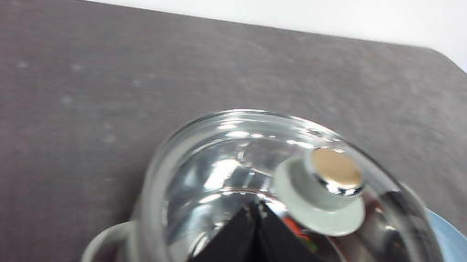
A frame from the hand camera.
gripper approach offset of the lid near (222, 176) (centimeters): 22
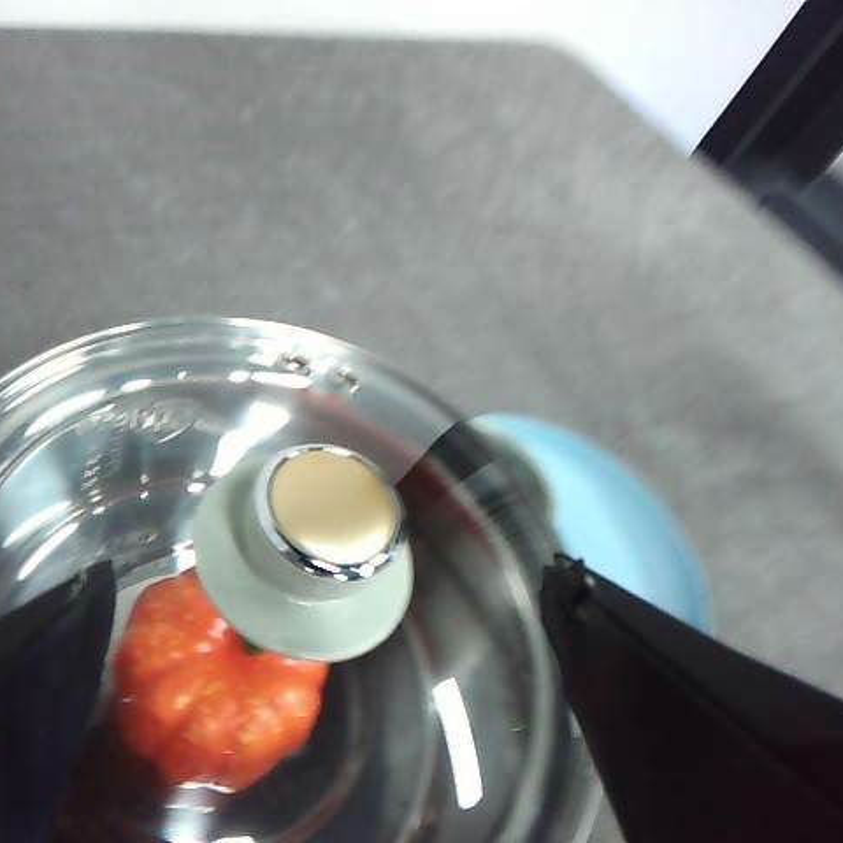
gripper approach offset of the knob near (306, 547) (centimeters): 8
